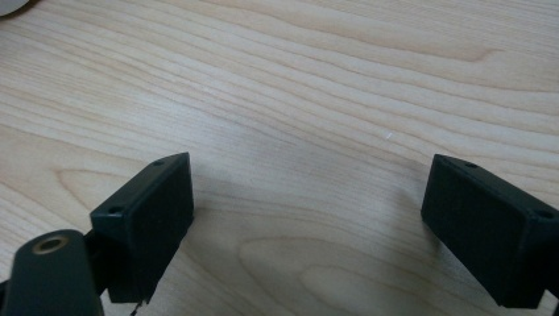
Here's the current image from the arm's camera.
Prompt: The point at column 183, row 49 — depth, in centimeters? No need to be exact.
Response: About 14 centimeters from the camera.

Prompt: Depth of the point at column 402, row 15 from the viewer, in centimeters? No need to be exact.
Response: Looks like 15 centimeters.

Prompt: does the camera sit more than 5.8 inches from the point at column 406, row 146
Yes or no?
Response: No.

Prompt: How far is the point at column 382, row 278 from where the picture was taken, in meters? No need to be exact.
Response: About 0.09 meters.

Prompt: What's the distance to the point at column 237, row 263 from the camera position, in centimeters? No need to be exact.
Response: About 9 centimeters from the camera.

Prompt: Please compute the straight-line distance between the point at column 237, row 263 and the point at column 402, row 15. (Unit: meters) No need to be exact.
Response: I'd say 0.15 meters.

